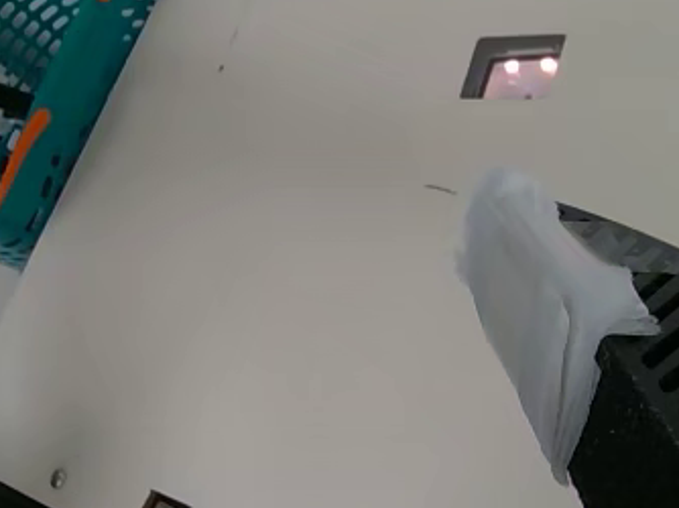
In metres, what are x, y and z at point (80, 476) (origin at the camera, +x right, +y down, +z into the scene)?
(-0.187, 0.160, 0.566)

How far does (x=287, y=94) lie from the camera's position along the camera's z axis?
0.632m

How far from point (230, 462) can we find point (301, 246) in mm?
153

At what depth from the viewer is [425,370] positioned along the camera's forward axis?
0.477 metres

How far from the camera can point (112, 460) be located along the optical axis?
1.832ft

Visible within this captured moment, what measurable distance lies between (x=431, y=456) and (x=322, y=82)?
0.994ft

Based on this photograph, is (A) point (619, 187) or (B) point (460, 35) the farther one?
(B) point (460, 35)

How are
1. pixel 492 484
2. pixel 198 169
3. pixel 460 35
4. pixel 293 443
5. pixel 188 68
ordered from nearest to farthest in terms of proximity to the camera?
pixel 492 484, pixel 293 443, pixel 460 35, pixel 198 169, pixel 188 68

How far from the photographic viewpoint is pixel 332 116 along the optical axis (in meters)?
0.598

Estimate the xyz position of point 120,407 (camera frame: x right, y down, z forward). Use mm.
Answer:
(-160, 112, 575)

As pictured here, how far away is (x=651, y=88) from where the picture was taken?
1.601 ft

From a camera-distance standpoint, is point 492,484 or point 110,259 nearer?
point 492,484

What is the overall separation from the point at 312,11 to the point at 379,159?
0.175 meters

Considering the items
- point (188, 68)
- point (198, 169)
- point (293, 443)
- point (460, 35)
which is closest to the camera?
point (293, 443)

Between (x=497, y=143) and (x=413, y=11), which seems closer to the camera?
(x=497, y=143)

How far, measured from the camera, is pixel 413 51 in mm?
588

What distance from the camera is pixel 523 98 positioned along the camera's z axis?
527 mm

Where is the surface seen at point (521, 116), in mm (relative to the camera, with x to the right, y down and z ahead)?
(116, -89, 522)

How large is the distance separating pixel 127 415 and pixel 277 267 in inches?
6.04

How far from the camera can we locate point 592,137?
492 millimetres

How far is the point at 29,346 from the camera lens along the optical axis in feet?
2.130

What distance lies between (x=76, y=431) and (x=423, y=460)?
0.908 ft

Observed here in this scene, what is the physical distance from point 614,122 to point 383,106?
0.163 meters
